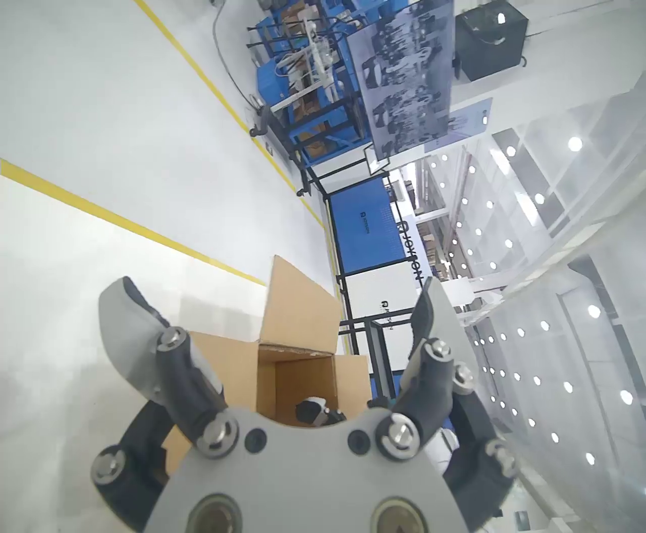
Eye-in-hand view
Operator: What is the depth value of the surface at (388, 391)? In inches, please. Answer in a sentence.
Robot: The distance between the lens and the surface at (388, 391) is 47.7 in.
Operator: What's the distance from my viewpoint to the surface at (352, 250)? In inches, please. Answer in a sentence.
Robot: The depth of the surface at (352, 250) is 144.7 in.
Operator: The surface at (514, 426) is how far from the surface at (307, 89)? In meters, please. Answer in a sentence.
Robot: The real-world distance between the surface at (307, 89) and the surface at (514, 426) is approximately 7.124 m.
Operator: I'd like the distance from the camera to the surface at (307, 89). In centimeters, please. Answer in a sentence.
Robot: From the viewpoint of this photo, the surface at (307, 89) is 248.3 cm away.
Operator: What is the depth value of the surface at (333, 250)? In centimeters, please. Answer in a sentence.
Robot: In this image, the depth of the surface at (333, 250) is roughly 377.6 cm.
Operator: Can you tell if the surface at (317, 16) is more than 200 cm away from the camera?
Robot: yes
